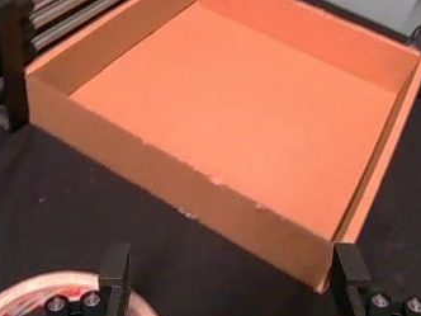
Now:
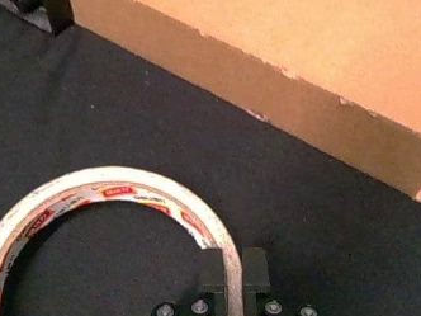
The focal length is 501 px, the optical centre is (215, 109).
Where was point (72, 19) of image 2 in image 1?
[28, 119]
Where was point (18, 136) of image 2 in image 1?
out of view
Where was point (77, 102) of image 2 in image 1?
[29, 195]
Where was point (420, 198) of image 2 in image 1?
[320, 290]
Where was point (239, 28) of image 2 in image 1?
[175, 135]
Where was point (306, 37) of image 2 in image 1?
[232, 146]
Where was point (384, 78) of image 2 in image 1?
[296, 184]
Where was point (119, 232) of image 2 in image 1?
out of view
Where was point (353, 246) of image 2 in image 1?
out of view
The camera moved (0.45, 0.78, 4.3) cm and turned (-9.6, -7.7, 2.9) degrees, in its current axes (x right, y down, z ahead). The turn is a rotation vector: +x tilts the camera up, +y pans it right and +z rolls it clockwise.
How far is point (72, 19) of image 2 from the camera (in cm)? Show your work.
Same point in image 1: (28, 119)
Lens distortion: small
Corrected for the turn = (28, 119) rotated by (9.6, 7.7, -2.9) degrees = (99, 43)
Parallax in x = 99 - 72 = 27 px
Pixels from centre = 99 - 215 = -116 px
Depth = (focal length * move right - pixels from centre * move ahead) / parallax = (501 * 0.45 - (-116) * 4.3) / 27 = (225.45 - (-498.8)) / 27 = 724.25 / 27 = 26.8 cm
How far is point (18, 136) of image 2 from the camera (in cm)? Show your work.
Same point in image 1: out of view, so can't triangulate
Depth by eye: about 22.7 cm
